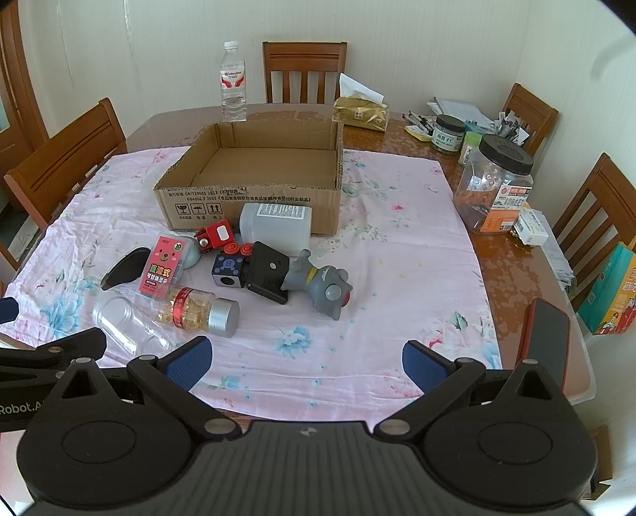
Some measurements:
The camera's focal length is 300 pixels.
deeper object, the point at x=179, y=183 vs the point at x=261, y=239 ... the point at x=179, y=183
deeper object, the point at x=510, y=158 vs the point at x=315, y=61 ... the point at x=315, y=61
deeper object, the point at x=65, y=282 vs the point at x=123, y=100 ... the point at x=123, y=100
the point at x=94, y=126 depth (from camera) ... 57.4 cm
3D distance between the point at x=94, y=126 and the point at x=261, y=239 ... 67.8 cm
